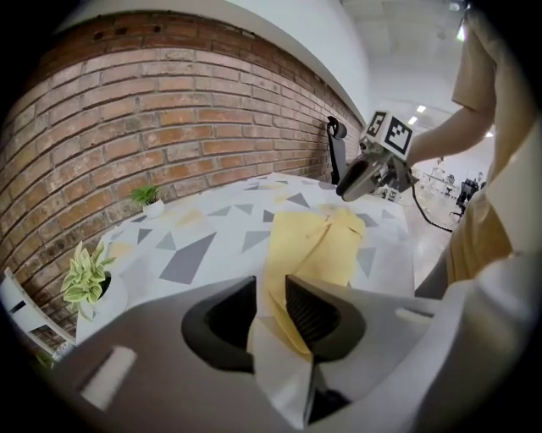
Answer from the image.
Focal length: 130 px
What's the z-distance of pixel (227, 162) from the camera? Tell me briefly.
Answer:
In camera coordinates, pixel (227, 162) has a depth of 47.1 cm.
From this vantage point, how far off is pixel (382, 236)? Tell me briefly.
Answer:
Looking through the camera, pixel (382, 236) is about 21.4 cm away.
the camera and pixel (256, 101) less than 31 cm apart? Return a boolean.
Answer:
false
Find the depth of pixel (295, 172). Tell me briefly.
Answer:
Pixel (295, 172) sits 81.8 cm from the camera.
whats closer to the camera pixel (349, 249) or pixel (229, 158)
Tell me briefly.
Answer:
In the comparison between pixel (349, 249) and pixel (229, 158), the closer to the camera is pixel (349, 249).
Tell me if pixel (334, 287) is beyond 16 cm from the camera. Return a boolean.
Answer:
false
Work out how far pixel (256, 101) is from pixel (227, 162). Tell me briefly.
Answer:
The distance of pixel (256, 101) from pixel (227, 162) is about 30.9 cm.
